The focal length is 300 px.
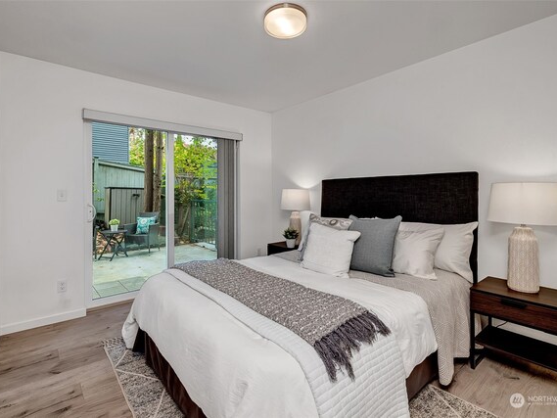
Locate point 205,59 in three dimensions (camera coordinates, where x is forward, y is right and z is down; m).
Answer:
(2.72, -0.67, -1.36)

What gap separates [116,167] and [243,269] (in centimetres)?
208

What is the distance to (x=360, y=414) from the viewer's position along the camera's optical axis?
4.07 ft

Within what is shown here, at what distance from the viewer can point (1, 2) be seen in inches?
75.9

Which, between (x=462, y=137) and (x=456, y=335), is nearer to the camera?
(x=456, y=335)

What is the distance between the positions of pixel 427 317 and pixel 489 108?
178 cm

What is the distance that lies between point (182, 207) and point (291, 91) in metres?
1.96

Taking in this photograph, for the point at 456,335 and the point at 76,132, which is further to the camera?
the point at 76,132

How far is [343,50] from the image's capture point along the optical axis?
2.59 metres

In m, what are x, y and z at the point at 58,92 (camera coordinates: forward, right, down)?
(2.81, -2.10, -1.11)

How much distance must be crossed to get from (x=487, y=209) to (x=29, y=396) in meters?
3.46

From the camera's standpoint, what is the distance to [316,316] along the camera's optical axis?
145 centimetres

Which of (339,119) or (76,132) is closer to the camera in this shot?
(76,132)

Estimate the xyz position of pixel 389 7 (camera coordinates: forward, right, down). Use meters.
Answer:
(2.02, 0.73, -1.34)

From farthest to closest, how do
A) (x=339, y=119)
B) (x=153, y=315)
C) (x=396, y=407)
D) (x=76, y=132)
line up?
(x=339, y=119) → (x=76, y=132) → (x=153, y=315) → (x=396, y=407)

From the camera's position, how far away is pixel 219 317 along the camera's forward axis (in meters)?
1.50

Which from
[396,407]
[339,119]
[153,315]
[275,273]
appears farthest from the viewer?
[339,119]

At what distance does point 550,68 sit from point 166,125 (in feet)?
11.3

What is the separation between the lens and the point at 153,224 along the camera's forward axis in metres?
3.68

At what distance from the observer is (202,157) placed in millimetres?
4008

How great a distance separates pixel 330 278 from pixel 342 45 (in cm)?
189

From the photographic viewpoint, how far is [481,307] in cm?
208

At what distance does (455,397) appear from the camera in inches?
72.0
